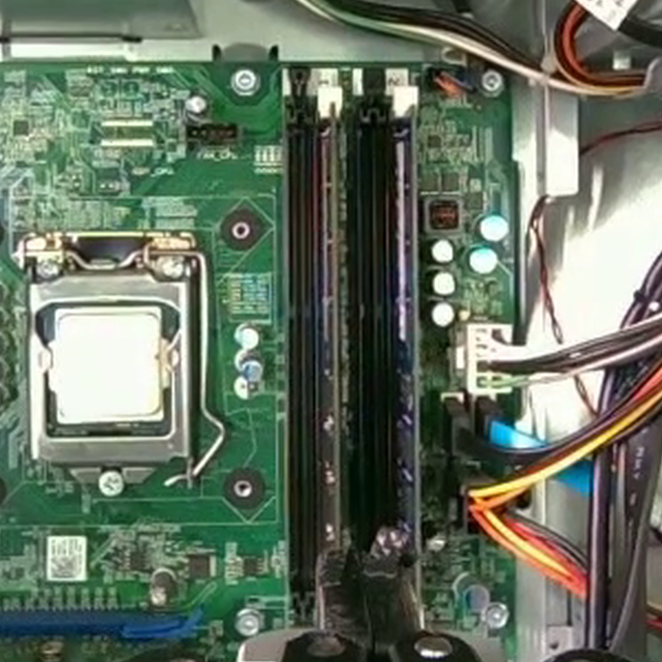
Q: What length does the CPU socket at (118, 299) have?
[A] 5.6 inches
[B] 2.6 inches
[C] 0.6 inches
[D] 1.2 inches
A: B
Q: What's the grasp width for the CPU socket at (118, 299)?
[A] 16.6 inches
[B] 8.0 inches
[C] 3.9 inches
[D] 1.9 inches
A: D
